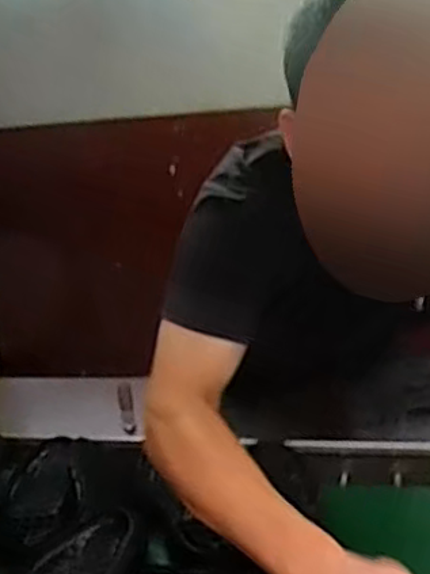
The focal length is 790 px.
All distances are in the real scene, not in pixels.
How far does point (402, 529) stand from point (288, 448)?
200 mm

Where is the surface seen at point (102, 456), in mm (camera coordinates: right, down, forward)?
(-154, 233, 1066)

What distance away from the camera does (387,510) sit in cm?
105.2

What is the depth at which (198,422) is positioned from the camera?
0.76 metres

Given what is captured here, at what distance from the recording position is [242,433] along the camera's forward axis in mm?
1123

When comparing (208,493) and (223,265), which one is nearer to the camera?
(208,493)

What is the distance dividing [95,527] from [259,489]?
0.26m

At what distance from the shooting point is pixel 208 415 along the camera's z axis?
30.55 inches

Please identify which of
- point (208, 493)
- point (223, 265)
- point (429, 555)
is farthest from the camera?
point (429, 555)

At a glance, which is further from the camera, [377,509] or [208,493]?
[377,509]

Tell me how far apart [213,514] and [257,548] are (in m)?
0.05

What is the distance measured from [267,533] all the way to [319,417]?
19.31 inches

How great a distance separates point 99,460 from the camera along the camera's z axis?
1.06 metres

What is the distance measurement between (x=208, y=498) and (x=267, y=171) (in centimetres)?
36.1

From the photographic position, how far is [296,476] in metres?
1.09

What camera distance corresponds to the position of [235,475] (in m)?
0.73

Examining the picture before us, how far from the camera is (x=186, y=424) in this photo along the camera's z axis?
76.0cm

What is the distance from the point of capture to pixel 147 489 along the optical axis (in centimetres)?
101.9

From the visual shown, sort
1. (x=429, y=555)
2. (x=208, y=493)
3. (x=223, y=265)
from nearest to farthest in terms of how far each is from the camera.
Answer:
(x=208, y=493)
(x=223, y=265)
(x=429, y=555)

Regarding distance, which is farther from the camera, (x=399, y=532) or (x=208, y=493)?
(x=399, y=532)

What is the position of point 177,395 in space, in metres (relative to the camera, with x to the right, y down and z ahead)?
(-0.038, 0.107, 0.777)

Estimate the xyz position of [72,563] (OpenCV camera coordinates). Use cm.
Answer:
(-15.7, 30.6, 85.0)

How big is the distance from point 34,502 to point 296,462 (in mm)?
370
